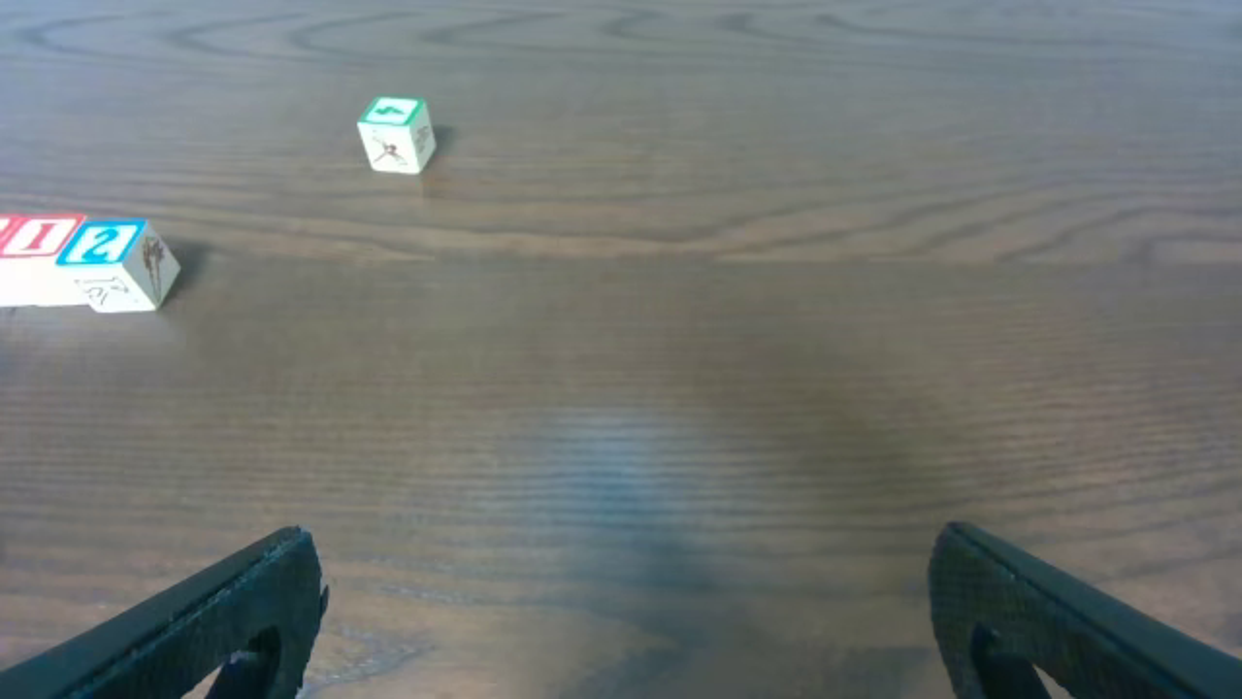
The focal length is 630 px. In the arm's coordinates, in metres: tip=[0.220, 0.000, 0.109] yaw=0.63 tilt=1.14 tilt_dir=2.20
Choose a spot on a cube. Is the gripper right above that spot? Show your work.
Cube: pixel (35, 235)
Where the gripper would land: below the image
Error right in the image ≈ -0.259 m
Error up in the image ≈ 0.183 m
Image right, in the arm's axes = (cos(yaw), sin(yaw)) = (cos(0.63), sin(0.63)) = (0.808, 0.589)
Image up, in the arm's axes = (-sin(yaw), cos(yaw)) = (-0.589, 0.808)
Move = error right * image right + error up * image up = -0.259 * (0.808, 0.589) + 0.183 * (-0.589, 0.808) = (-0.317, -0.005) m
New position = tip + move = (0.220, 0.000) + (-0.317, -0.005) = (-0.097, -0.005) m
Length of the move = sqrt((-0.317)^2 + (-0.005)^2) = 0.317 m
Lined up (within 0.02 m)? 0.317 >= 0.02, so no
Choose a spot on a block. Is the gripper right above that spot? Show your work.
Block: pixel (394, 125)
Where the gripper would land: below the image
Error right in the image ≈ -0.119 m
Error up in the image ≈ 0.271 m
Image right, in the arm's axes = (cos(yaw), sin(yaw)) = (cos(0.63), sin(0.63)) = (0.808, 0.589)
Image up, in the arm's axes = (-sin(yaw), cos(yaw)) = (-0.589, 0.808)
Move = error right * image right + error up * image up = -0.119 * (0.808, 0.589) + 0.271 * (-0.589, 0.808) = (-0.256, 0.149) m
New position = tip + move = (0.220, 0.000) + (-0.256, 0.149) = (-0.036, 0.149) m
Length of the move = sqrt((-0.256)^2 + 0.149^2) = 0.296 m
Lined up (within 0.02 m)? 0.296 >= 0.02, so no
